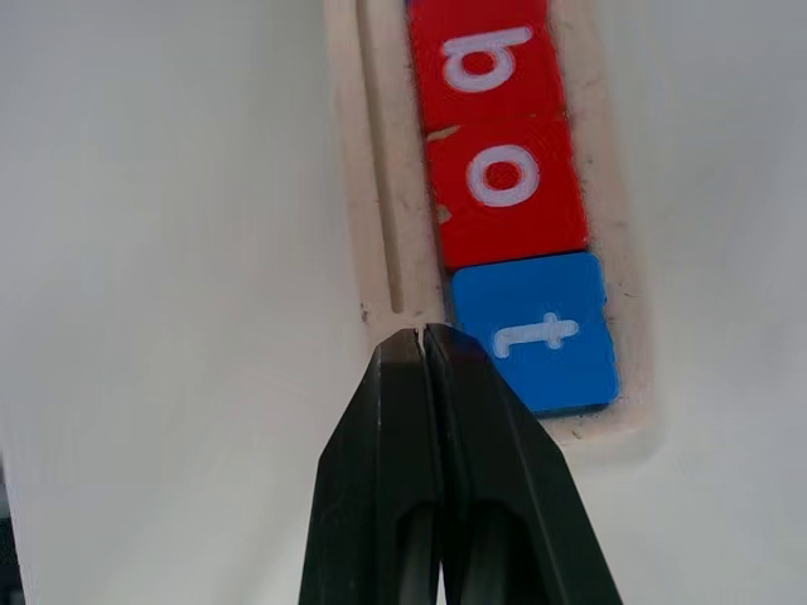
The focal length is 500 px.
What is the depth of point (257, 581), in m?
0.132
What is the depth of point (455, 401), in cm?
6.8
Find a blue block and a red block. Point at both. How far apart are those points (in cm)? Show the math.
Blue block: pixel (534, 311), depth ~ 10.3 cm
Red block: pixel (508, 202), depth ~ 10.6 cm
Offset across the image ~ 2.4 cm
Depth offset = 10.6 - 10.3 = 0.3 cm
Distance = sqrt(offset across the image**2 + depth offset**2) = sqrt(2.4**2 + 0.3**2) = 2.4 cm
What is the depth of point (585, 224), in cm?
10.5
